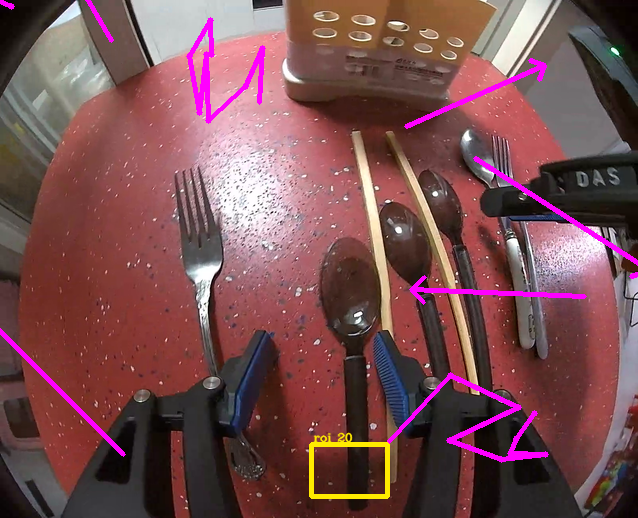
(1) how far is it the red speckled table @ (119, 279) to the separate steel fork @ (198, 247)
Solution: 81 mm
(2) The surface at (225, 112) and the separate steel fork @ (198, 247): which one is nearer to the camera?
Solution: The separate steel fork @ (198, 247)
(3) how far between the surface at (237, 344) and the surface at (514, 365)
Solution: 224 mm
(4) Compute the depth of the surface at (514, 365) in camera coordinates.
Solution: 153 mm
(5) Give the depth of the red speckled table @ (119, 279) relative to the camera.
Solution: 150 mm
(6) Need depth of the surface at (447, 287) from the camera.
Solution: 156 mm
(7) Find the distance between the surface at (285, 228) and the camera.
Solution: 166 mm
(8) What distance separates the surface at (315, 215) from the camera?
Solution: 168 mm
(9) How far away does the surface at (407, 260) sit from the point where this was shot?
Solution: 156 mm
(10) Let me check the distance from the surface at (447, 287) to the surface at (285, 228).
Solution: 120 mm
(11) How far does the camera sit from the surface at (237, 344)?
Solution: 146 mm
